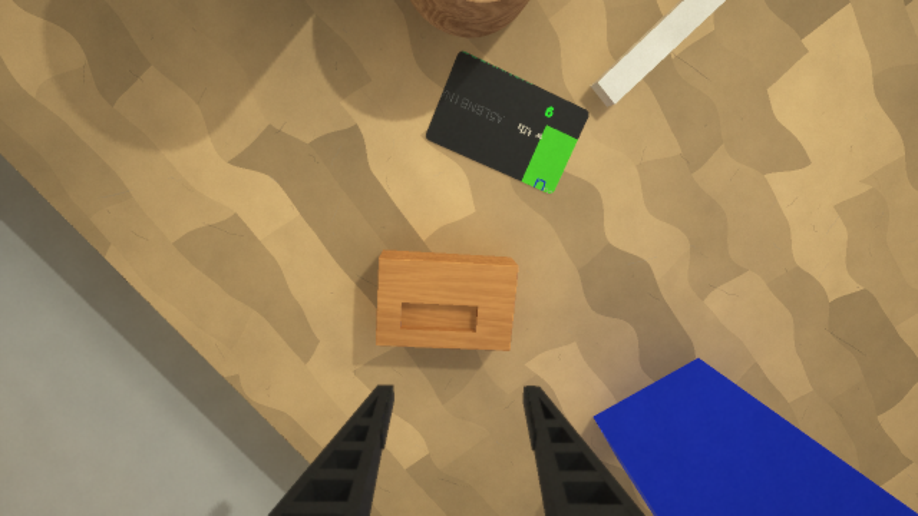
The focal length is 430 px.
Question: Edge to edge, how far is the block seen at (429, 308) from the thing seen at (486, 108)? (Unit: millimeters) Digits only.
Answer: 46

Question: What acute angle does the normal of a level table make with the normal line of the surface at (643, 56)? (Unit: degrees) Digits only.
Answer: 0

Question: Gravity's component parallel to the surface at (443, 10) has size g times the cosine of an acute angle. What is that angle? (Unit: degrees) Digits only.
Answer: 2

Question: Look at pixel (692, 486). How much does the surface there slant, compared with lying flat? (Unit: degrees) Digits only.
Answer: 90

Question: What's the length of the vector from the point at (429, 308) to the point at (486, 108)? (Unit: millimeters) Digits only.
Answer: 124

